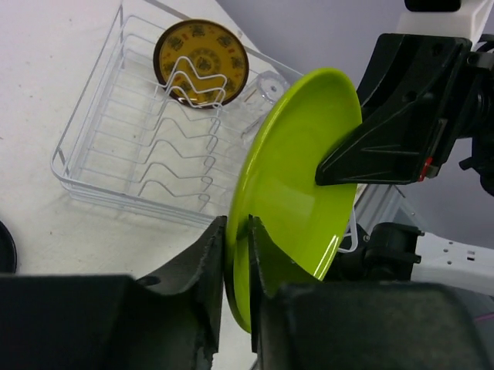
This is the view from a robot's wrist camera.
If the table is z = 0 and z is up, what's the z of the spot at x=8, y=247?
0.018 m
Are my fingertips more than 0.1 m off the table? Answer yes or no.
Yes
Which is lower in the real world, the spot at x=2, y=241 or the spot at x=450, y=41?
The spot at x=2, y=241
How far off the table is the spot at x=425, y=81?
0.350 m
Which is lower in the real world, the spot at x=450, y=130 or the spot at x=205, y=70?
The spot at x=205, y=70
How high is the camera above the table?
0.423 m
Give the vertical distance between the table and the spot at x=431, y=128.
0.336 m
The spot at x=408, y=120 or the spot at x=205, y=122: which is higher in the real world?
The spot at x=408, y=120
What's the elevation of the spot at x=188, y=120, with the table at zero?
0.000 m
